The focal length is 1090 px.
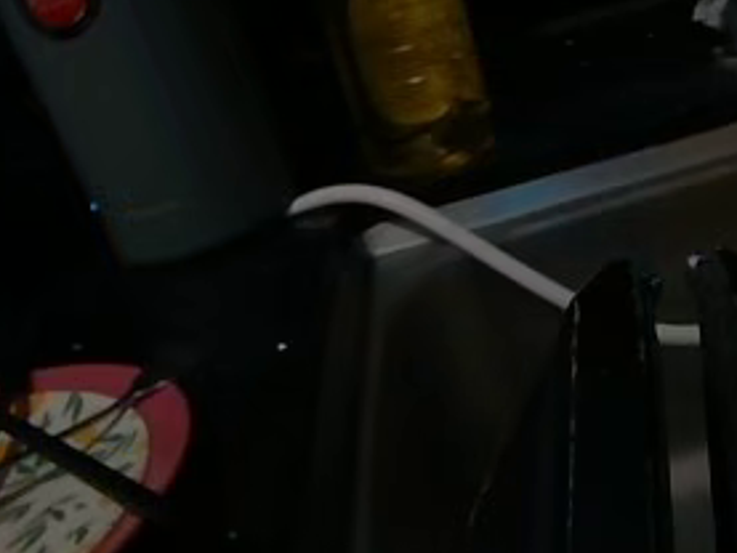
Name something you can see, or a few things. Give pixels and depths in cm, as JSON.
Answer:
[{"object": "grey kettle", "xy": [137, 54], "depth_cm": 58.7}]

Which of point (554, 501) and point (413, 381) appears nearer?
point (554, 501)

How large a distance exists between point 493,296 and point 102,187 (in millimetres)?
222

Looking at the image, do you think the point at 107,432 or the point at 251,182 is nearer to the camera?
the point at 107,432

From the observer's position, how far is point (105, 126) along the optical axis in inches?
23.78

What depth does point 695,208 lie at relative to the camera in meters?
0.610

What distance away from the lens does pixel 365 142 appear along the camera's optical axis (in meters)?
0.671

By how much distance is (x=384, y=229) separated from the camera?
635 millimetres

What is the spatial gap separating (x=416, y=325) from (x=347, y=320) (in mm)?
54

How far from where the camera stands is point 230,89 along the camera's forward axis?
0.614 m

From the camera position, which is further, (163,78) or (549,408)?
(163,78)

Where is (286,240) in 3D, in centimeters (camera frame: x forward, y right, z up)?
(63.1, -4.5, 2.1)

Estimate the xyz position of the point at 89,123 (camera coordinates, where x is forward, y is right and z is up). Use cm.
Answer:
(60.6, -14.7, 8.3)

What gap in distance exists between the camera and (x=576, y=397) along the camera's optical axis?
79 mm

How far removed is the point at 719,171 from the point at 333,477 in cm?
31.7

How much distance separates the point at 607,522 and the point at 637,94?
0.625m

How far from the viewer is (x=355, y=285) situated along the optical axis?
58.4 cm

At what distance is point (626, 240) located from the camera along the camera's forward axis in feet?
2.027
